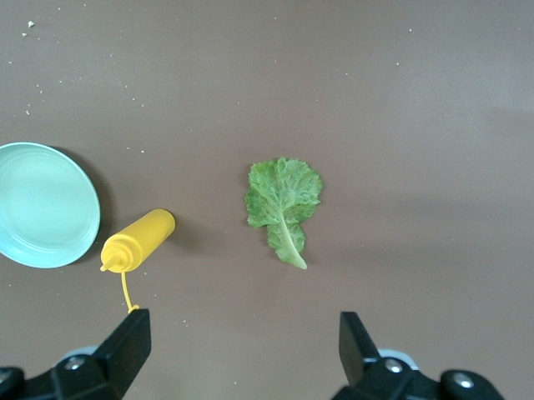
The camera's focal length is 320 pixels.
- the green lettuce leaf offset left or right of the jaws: Right by 34 millimetres.
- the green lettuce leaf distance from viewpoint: 482 millimetres.
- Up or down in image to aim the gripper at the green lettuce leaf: Up.
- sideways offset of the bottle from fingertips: Left by 149 millimetres.
